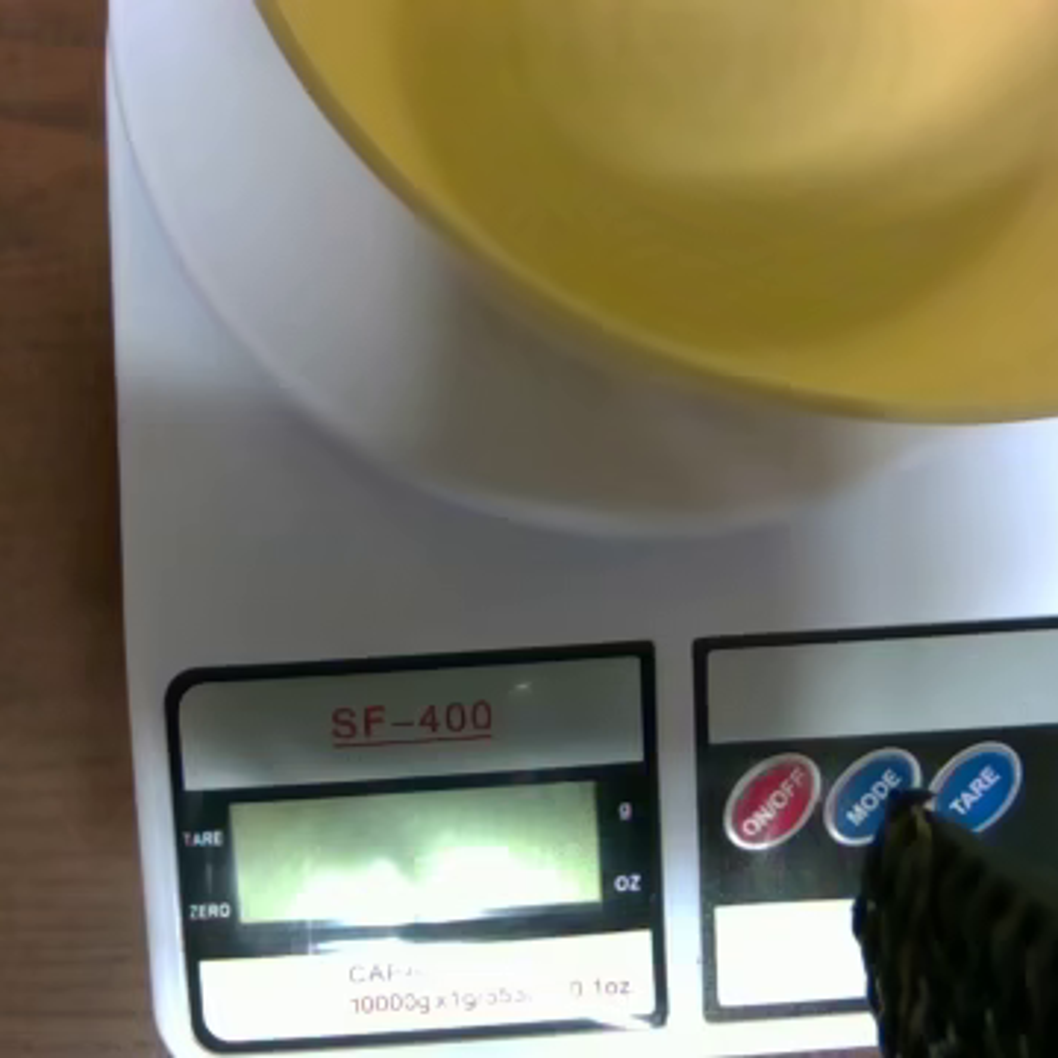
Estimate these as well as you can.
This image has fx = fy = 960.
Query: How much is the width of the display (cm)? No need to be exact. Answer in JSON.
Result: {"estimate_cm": 2}
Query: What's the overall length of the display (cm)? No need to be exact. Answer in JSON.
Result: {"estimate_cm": 5}
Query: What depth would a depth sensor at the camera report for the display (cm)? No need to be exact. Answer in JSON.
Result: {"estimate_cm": 13}
